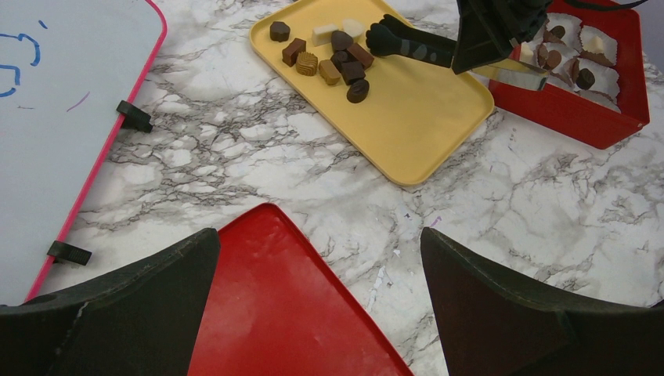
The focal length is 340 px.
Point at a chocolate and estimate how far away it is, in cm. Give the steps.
Pixel: (296, 47)
Opposite edges: (285, 62), (301, 40)
Size in the image = √((301 - 285)² + (62 - 40)²) = 27 px
Physical size ≈ 3.6 cm
Depth = focal length × physical size / size in the image = 340 × 3.6 / 27 = 45.3 cm
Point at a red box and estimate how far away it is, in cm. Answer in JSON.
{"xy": [554, 107], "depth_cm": 46.4}
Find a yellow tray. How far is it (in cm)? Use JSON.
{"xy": [425, 107], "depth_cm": 46.5}
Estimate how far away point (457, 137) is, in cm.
45.5
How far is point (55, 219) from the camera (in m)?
0.295
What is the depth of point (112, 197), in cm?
34.6
